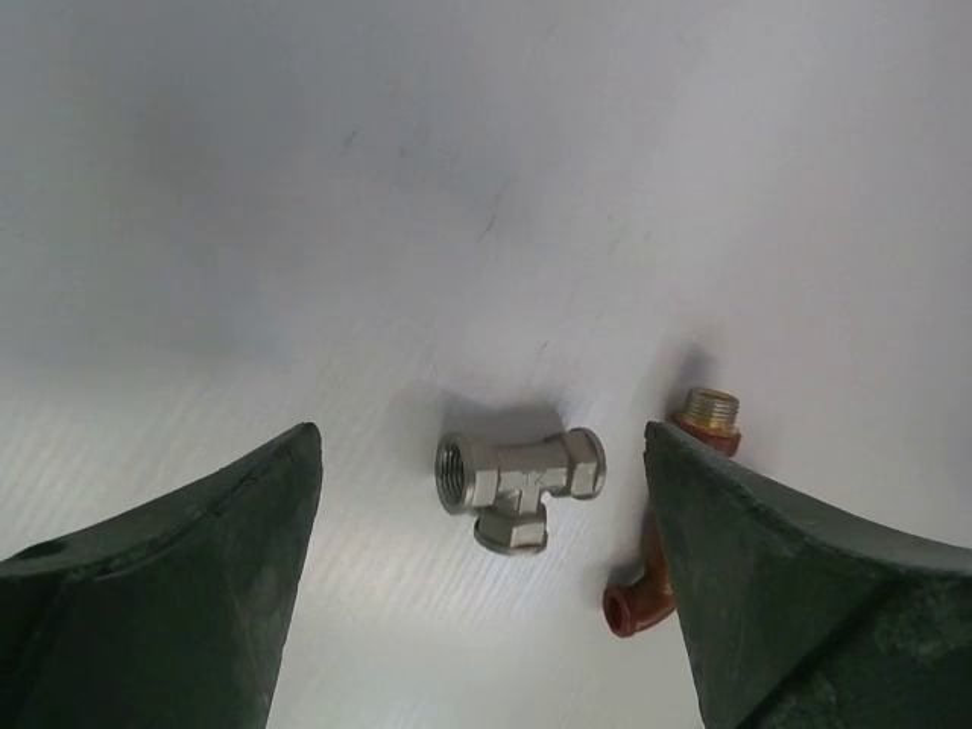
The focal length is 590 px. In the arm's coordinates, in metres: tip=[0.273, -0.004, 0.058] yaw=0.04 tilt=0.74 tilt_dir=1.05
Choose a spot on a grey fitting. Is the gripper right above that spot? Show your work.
Grey fitting: at (497, 482)
Spot straight below the gripper: (418, 389)
Gap right in the picture ~ 0.016 m
Gap up in the picture ~ -0.027 m
Picture right, in the arm's axes = (cos(yaw), sin(yaw)) = (cos(0.04), sin(0.04)) = (0.999, 0.040)
Picture up, in the arm's axes = (-sin(yaw), cos(yaw)) = (-0.040, 0.999)
Move = gap right * picture right + gap up * picture up = 0.016 * (0.999, 0.040) + (-0.027) * (-0.040, 0.999) = (0.017, -0.026) m
New position = tip + move = (0.273, -0.004) + (0.017, -0.026) = (0.290, -0.030) m
Length of the move = sqrt(0.017**2 + (-0.026)**2) = 0.031 m
Lined up (within 0.02 m)? 0.031 >= 0.02, so no
